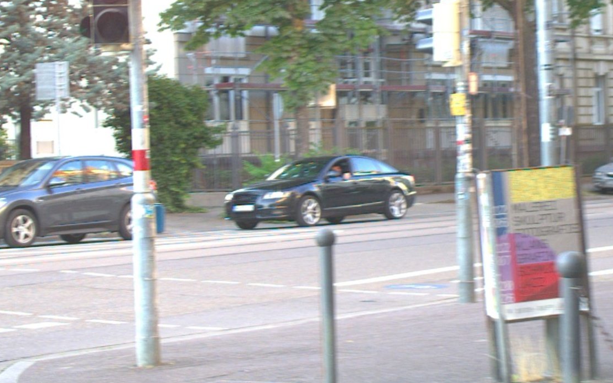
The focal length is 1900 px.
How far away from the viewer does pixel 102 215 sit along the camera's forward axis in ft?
109

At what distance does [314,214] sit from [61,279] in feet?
48.9

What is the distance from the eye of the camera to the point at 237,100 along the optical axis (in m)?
57.3

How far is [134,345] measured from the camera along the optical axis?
51.4 feet

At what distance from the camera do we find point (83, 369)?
45.2 ft

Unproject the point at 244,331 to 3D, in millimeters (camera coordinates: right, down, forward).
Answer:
(-552, 1234, 16779)

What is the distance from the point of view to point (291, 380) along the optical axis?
40.5 feet

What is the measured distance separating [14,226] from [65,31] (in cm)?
1169

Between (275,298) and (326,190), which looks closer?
(275,298)

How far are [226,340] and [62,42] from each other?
88.9ft

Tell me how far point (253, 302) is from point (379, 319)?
113 inches

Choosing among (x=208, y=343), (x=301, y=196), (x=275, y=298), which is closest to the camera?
(x=208, y=343)

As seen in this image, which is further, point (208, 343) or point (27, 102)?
point (27, 102)

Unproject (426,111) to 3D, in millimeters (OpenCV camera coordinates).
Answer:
(4163, -2762, 65749)

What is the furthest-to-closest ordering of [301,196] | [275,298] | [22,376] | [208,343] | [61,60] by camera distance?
1. [61,60]
2. [301,196]
3. [275,298]
4. [208,343]
5. [22,376]

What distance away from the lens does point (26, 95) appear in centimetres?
4173

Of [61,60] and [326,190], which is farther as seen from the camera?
[61,60]

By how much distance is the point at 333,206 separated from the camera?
38134mm

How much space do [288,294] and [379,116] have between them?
44.0 metres

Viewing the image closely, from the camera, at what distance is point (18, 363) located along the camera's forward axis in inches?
564

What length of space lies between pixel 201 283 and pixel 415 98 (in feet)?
144

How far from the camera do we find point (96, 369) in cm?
1377

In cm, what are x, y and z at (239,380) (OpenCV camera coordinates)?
(-45, 125, 1258)
